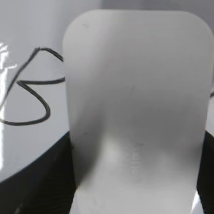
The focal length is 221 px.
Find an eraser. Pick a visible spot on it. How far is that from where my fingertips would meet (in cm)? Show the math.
Where the fingertips would meet: at (136, 143), depth ≈ 12.1 cm
Eraser: at (137, 87), depth ≈ 9.5 cm
Forward = object depth - fingertip depth = 9.5 - 12.1 = -2.6 cm
Right of the fingertips ≈ 0.1 cm
Down from the fingertips ≈ -3.0 cm
Distance = √(forward² + right² + down²) = √((-2.6)² + 0.1² + (-3.0)²) = 4.0 cm
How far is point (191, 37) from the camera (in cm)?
8.8
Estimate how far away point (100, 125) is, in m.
0.101
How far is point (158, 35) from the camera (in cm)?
8.8
